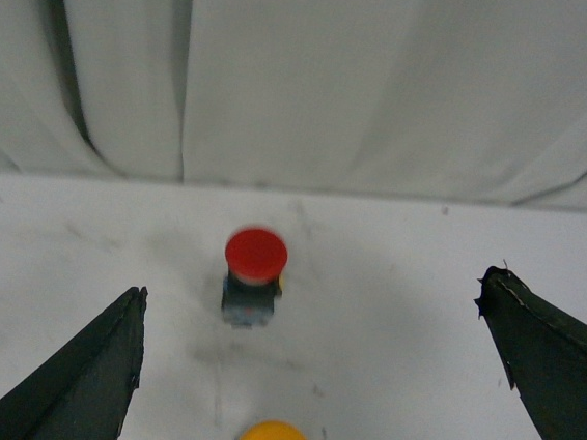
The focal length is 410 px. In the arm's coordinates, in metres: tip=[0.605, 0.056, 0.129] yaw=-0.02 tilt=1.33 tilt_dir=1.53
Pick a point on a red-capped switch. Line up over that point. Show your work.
Red-capped switch: pixel (255, 255)
Going straight down, the gripper lands: below the image
Error right in the image ≈ -0.001 m
Error up in the image ≈ 0.099 m
Image right, in the arm's axes = (cos(yaw), sin(yaw)) = (cos(-0.02), sin(-0.02)) = (1.000, -0.020)
Image up, in the arm's axes = (-sin(yaw), cos(yaw)) = (0.020, 1.000)
Move = error right * image right + error up * image up = -0.001 * (1.000, -0.020) + 0.099 * (0.020, 1.000) = (0.001, 0.099) m
New position = tip + move = (0.605, 0.056) + (0.001, 0.099) = (0.606, 0.155) m
Length of the move = sqrt(0.001^2 + 0.099^2) = 0.099 m
Lined up before the move (within 0.02 m)? 0.099 >= 0.02, so no
